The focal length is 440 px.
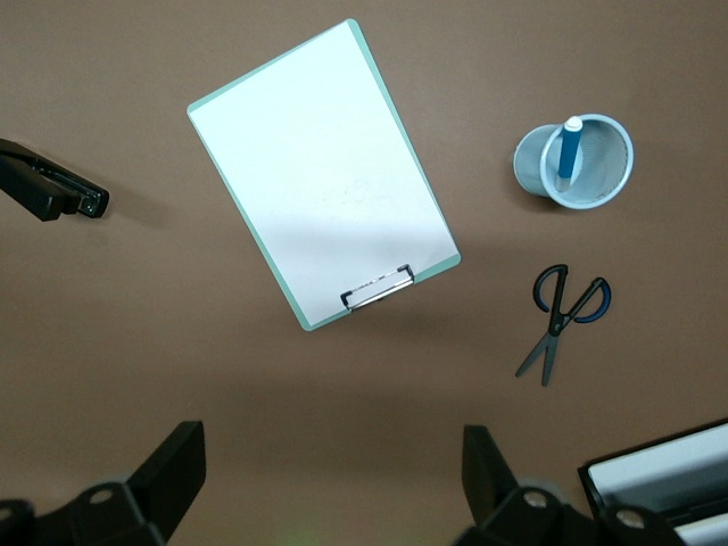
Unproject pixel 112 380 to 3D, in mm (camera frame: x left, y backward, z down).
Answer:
(351, -602, 145)

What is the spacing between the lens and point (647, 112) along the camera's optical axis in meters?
0.502

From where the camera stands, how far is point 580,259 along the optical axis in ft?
1.784

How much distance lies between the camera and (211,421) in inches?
24.11

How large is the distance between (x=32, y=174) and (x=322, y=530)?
1.963ft

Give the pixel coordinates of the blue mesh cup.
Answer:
(605, 166)

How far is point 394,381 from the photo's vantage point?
590 mm

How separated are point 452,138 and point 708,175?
0.307 metres

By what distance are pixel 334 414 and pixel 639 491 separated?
42.9cm

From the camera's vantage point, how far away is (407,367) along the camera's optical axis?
58.5 cm

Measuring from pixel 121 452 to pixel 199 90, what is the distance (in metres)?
0.511

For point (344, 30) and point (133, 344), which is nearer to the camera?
point (344, 30)

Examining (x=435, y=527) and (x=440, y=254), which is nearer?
(x=440, y=254)

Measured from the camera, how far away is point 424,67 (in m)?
0.498

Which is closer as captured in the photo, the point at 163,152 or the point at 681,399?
the point at 163,152

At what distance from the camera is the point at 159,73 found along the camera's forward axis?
50.7cm

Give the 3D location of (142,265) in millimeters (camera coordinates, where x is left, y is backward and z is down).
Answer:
(287, -562, -12)

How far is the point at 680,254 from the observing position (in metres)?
0.538
